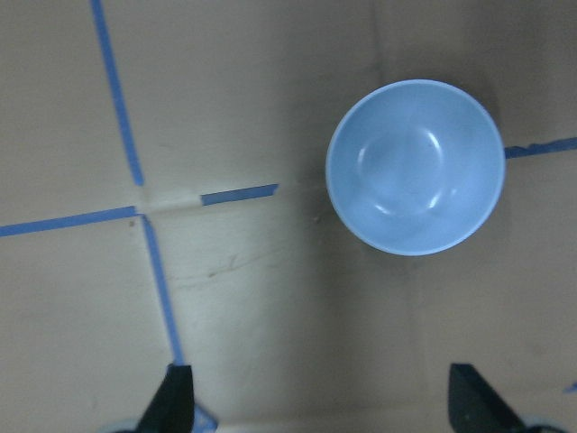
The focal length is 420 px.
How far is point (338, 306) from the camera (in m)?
0.360
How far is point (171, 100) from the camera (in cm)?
34.2
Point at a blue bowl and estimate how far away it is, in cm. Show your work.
Pixel: (416, 158)
Opposite edges: (326, 167), (504, 167)
Size in the image = 504 − 326 = 178 px
Actual size ≈ 12.6 cm
Distance from the camera = focal length × actual size ÷ size in the image = 420 × 12.6 ÷ 178 = 29.7 cm
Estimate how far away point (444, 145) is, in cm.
32.2
